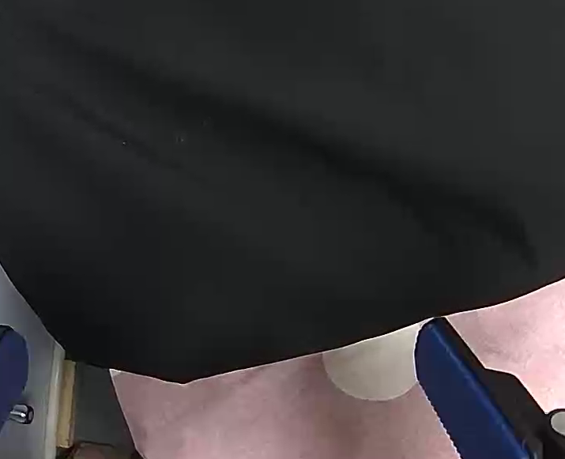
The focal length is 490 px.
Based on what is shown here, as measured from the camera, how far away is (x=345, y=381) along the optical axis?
29.5 cm

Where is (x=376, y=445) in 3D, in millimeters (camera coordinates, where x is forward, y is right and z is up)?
(281, 61, -134)

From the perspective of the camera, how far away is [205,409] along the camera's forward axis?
0.289 m

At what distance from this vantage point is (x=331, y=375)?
0.296m

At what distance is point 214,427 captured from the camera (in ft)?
0.937

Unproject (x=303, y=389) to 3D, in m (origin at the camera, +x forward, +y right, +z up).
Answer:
(0.292, 0.015, -0.099)

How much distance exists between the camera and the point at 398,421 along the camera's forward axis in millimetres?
286

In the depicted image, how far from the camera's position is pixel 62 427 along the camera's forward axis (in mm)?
800

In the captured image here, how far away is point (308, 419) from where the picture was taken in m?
0.286

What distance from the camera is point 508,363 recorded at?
0.324 m

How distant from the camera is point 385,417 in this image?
0.287 meters

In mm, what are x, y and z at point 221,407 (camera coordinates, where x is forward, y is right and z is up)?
(289, -35, -111)
